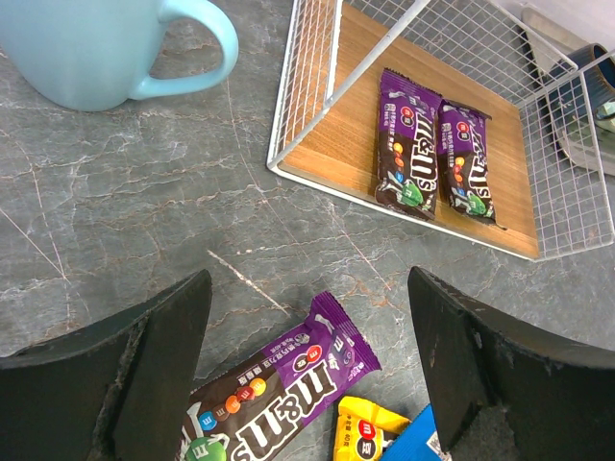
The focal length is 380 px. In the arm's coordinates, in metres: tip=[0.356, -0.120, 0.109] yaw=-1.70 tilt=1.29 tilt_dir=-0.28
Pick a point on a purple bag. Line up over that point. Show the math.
Purple bag: at (246, 413)
Going straight down, the gripper lands at: (235, 314)
Offset right in the picture ≈ 0.005 m
Offset up in the picture ≈ -0.054 m
Picture right, in the arm's axes = (cos(yaw), sin(yaw)) = (cos(-1.70), sin(-1.70)) = (-0.129, -0.992)
Picture up, in the arm's axes = (-sin(yaw), cos(yaw)) = (0.992, -0.129)
Move = offset right × picture right + offset up × picture up = 0.005 × (-0.129, -0.992) + (-0.054) × (0.992, -0.129) = (-0.054, 0.002) m
Goal = tip + move = (0.356, -0.120) + (-0.054, 0.002) = (0.302, -0.118) m
Distance to move = √((-0.054)² + 0.002²) = 0.054 m
Already lined up (within 0.02 m)? 0.054 ≥ 0.02, so no
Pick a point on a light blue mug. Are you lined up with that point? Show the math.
Light blue mug: at (86, 52)
Going straight down, the gripper lands at: (235, 314)
Offset right in the picture ≈ -0.097 m
Offset up in the picture ≈ 0.099 m
Picture right, in the arm's axes = (cos(yaw), sin(yaw)) = (cos(-1.70), sin(-1.70)) = (-0.129, -0.992)
Picture up, in the arm's axes = (-sin(yaw), cos(yaw)) = (0.992, -0.129)
Move = offset right × picture right + offset up × picture up = -0.097 × (-0.129, -0.992) + 0.099 × (0.992, -0.129) = (0.111, 0.083) m
Goal = tip + move = (0.356, -0.120) + (0.111, 0.083) = (0.467, -0.037) m
Distance to move = √(0.111² + 0.083²) = 0.139 m
Lined up (within 0.02 m)? 0.139 ≥ 0.02, so no
